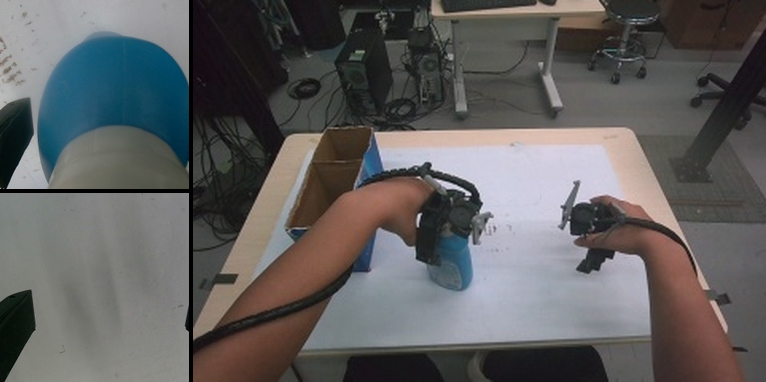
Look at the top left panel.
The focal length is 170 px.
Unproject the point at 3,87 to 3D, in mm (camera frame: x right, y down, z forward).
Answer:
(-122, -9, 219)

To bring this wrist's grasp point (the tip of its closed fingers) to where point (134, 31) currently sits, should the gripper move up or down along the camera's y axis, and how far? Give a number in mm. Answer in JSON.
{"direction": "up", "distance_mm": 78}

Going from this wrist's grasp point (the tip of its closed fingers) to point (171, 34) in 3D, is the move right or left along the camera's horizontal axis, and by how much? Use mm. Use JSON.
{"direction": "right", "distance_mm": 83}

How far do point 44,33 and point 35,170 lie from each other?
207 mm

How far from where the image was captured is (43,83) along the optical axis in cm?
21.7

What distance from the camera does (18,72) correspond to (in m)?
0.212

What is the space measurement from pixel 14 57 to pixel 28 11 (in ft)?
0.186

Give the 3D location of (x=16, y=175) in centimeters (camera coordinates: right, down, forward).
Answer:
(-12.8, 13.3, 26.8)

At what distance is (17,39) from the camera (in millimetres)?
199

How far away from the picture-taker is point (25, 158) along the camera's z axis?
25.6 centimetres

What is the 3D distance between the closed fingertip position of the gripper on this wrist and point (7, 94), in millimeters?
163

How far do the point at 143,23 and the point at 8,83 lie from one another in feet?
0.597

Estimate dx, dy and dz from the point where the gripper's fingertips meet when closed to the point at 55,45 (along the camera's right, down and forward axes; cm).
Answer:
(-4.9, -6.6, 8.8)

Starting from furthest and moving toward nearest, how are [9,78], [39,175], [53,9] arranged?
[39,175], [9,78], [53,9]

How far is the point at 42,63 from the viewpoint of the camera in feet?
0.683

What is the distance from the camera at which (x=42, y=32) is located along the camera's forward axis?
0.646 ft

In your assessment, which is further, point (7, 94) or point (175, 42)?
point (7, 94)

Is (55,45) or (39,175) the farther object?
(39,175)

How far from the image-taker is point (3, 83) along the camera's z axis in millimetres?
217

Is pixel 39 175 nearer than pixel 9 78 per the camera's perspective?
No

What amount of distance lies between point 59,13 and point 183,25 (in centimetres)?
13.8

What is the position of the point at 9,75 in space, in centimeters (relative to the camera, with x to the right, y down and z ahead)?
(-11.1, -2.5, 21.4)

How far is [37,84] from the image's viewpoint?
21.7cm

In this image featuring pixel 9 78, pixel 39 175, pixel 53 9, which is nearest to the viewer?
pixel 53 9

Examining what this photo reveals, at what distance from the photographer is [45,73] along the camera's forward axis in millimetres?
212

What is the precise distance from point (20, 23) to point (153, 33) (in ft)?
0.502

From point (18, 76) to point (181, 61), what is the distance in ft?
0.658
